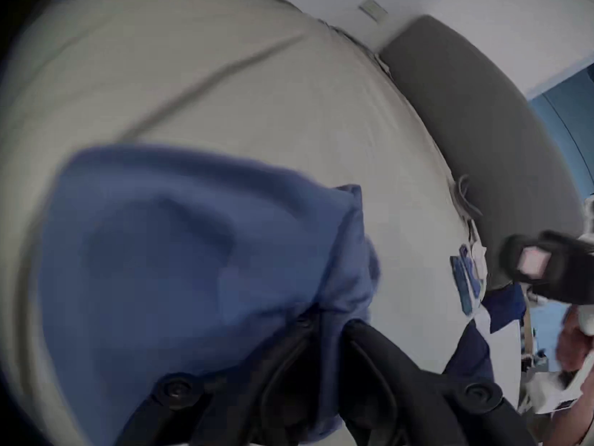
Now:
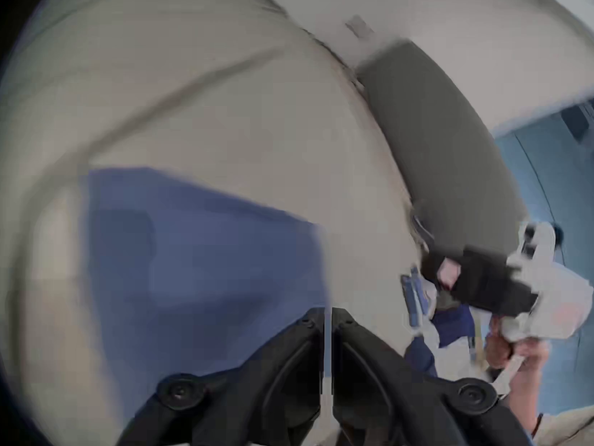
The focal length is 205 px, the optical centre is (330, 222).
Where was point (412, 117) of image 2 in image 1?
[443, 90]
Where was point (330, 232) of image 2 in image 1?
[369, 210]
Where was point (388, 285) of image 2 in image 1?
[438, 268]
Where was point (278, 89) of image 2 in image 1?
[295, 69]
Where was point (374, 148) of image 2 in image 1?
[409, 124]
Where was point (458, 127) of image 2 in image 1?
[492, 95]
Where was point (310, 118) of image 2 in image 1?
[334, 95]
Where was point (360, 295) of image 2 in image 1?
[407, 281]
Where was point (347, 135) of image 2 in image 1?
[377, 111]
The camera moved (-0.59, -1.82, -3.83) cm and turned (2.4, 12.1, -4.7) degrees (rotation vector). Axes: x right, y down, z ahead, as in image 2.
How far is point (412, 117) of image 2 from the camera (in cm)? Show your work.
In image 1: (443, 90)
Lens distortion: too large to triangulate
Depth ~ 94.6 cm
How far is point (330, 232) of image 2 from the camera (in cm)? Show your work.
In image 1: (369, 210)
Lens distortion: small
With the camera's turn undone = (369, 210) rotated by (-2.4, -12.1, 4.7) degrees = (326, 220)
Disparity in y = 220 - 232 = -12 px
Pixels from centre = 220 - 222 = -2 px
Depth = (focal length * move down - pixels from centre * move ahead) / disparity = (205 * (-1.82) - (-2) * (-3.83)) / (-12) = (-373.1 - 7.66) / (-12) = -380.76 / (-12) = 31.7 cm
